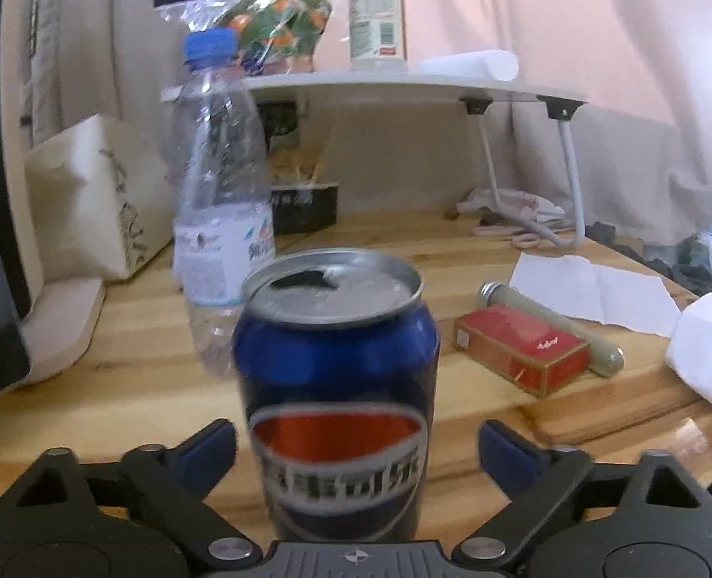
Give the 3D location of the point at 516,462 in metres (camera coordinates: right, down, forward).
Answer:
(0.044, 0.047, 0.105)

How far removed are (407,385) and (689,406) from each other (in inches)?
9.76

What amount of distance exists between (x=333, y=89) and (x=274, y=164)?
0.650 ft

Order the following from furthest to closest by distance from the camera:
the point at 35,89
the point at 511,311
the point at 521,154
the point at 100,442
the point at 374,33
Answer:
the point at 521,154
the point at 35,89
the point at 374,33
the point at 511,311
the point at 100,442

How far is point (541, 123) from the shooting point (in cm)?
67.0

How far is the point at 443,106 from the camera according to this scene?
654 millimetres

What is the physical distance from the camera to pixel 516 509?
0.221 feet

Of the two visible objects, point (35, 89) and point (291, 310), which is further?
point (35, 89)

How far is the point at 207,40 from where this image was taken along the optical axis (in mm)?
209

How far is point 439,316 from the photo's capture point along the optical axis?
1.178 ft

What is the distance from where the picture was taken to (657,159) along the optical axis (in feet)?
2.364

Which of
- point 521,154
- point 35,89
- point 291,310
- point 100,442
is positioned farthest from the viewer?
point 521,154

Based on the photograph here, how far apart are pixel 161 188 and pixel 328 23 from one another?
33.9 centimetres

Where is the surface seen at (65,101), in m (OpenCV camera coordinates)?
(-0.466, -0.314, 0.527)

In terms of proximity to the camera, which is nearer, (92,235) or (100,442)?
(100,442)

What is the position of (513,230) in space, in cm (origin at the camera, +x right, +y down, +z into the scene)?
(24.0, -9.2, 62.0)

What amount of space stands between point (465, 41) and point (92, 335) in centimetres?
69.4

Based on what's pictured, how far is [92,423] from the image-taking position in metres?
0.227

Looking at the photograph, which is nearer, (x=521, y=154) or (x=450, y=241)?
(x=450, y=241)

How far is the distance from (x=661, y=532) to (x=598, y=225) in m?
0.736

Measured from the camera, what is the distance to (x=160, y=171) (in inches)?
23.35

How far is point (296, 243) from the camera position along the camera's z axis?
586 millimetres

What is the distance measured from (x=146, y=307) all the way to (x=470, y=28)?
0.656 metres
